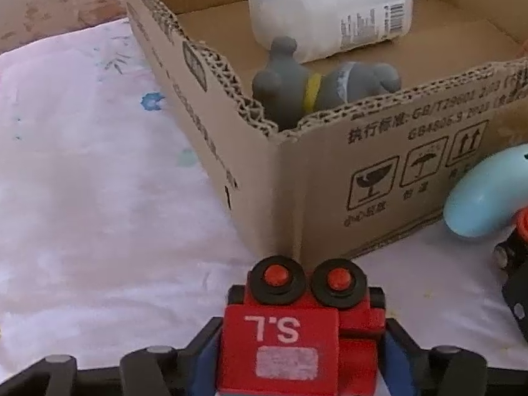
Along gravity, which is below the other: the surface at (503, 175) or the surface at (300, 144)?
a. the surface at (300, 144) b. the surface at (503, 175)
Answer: b
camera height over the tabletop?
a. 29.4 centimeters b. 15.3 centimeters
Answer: b
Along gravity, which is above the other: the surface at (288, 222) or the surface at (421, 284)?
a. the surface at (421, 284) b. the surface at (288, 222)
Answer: b
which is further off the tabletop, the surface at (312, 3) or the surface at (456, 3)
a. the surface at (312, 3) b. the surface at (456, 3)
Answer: a
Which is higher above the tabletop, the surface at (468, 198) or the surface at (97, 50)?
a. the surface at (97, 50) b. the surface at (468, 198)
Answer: b
